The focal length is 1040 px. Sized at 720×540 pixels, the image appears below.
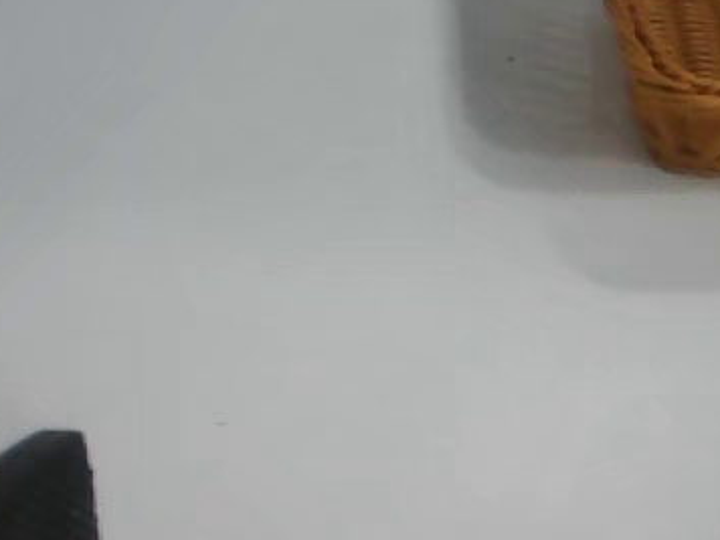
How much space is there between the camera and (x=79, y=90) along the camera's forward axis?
459mm

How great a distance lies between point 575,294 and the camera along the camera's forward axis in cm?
39.4

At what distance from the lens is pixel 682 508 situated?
13.55 inches

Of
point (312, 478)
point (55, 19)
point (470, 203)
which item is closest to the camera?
point (312, 478)

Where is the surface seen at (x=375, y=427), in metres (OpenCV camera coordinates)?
(0.005, 0.055, 0.364)

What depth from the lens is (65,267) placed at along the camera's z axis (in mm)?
406

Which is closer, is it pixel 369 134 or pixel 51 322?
pixel 51 322

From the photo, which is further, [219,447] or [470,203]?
[470,203]

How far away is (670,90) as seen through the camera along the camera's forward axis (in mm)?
365

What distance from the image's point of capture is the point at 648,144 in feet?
1.407

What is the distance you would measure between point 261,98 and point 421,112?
6.9 centimetres

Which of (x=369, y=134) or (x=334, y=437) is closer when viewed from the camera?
(x=334, y=437)

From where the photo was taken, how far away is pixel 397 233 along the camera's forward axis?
0.412m

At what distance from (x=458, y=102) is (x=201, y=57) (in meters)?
0.115

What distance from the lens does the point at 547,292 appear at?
1.295 ft

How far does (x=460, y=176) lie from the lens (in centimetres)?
43.0

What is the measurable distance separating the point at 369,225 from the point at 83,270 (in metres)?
0.108

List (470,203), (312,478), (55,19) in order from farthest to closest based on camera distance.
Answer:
(55,19) > (470,203) > (312,478)

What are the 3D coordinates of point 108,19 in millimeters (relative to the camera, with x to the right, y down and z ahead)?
(-112, -112, 484)

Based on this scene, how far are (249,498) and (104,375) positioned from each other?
71mm

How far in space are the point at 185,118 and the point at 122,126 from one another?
0.025 meters

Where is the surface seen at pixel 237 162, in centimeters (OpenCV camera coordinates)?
(-4.9, -4.4, 43.4)

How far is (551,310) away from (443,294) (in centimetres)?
4.1
